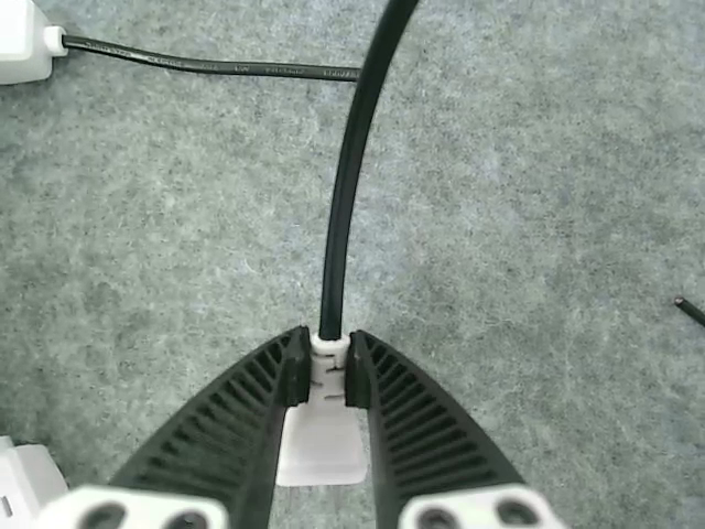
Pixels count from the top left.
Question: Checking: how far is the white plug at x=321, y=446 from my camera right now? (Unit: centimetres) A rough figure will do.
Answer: 14 cm.

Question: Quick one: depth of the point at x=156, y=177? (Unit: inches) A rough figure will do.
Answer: 8 in.

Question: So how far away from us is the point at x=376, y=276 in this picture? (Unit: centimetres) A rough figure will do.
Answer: 20 cm.

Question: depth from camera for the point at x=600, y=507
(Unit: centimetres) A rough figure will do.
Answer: 19 cm.

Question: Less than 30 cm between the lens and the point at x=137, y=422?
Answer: Yep.

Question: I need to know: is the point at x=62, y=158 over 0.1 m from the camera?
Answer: Yep.

